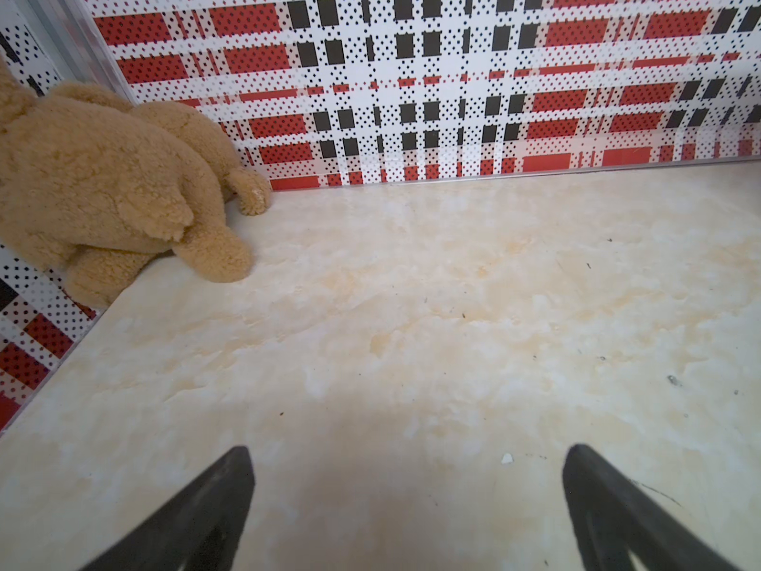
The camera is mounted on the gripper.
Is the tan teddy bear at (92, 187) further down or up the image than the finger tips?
In the image, the tan teddy bear at (92, 187) appears further up.
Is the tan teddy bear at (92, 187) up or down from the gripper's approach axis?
You'd move up.
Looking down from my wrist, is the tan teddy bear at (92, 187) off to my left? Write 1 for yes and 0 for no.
1
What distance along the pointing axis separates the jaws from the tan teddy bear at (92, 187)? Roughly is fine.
Still 165 mm.
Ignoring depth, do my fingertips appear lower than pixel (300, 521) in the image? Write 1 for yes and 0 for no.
0.
